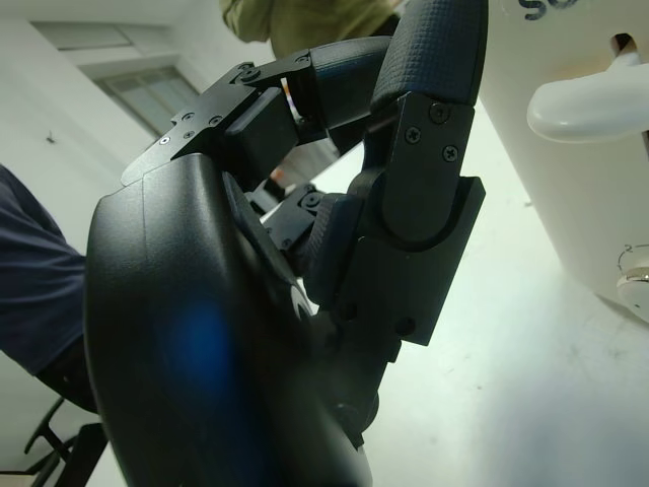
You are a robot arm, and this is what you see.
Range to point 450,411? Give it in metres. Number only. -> 0.16
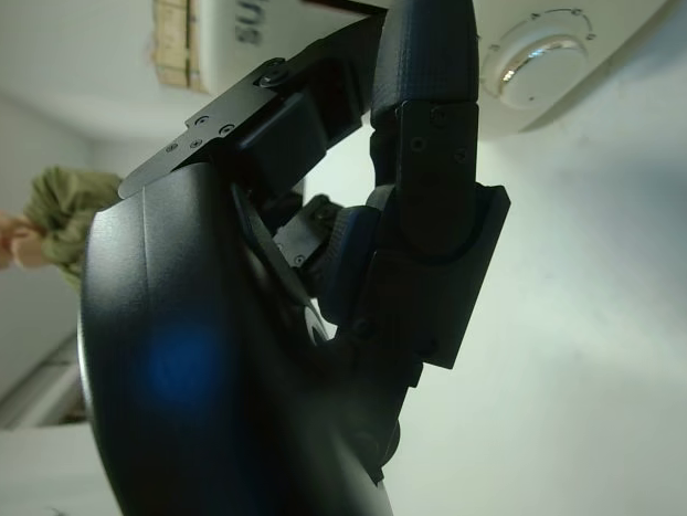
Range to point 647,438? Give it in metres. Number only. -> 0.12
